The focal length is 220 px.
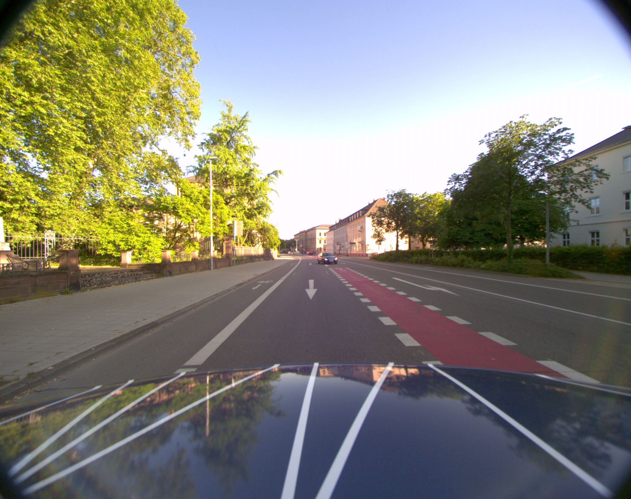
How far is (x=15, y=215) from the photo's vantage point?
15000 mm

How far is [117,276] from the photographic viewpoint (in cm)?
1047

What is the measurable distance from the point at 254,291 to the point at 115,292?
512 cm

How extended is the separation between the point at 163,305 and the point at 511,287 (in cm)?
1338

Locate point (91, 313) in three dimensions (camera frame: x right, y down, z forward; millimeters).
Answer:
(-5869, 1601, 5770)

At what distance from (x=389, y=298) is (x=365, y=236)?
181ft

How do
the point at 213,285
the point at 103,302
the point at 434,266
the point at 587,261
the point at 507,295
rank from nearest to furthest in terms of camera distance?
the point at 103,302
the point at 507,295
the point at 213,285
the point at 587,261
the point at 434,266

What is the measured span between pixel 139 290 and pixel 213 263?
8916mm

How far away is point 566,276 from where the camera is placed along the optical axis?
40.4 ft

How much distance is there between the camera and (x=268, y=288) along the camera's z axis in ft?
33.3

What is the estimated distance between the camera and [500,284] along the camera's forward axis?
10.5 meters

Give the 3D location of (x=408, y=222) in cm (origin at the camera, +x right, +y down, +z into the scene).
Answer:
(1194, -382, 2875)

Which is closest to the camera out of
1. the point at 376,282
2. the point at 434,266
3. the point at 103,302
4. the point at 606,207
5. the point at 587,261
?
the point at 103,302

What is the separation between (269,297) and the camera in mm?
8138

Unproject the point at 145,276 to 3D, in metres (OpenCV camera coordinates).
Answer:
(-9.02, 1.30, 11.64)

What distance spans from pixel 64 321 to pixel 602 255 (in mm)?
25415

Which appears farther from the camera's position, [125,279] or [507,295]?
[125,279]

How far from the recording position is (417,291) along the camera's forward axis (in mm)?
8629

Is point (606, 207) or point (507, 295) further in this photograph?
point (606, 207)

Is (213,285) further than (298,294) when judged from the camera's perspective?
Yes

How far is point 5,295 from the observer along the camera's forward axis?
593cm

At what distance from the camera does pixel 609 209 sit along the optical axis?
2564 cm

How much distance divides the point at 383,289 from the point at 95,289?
450 inches
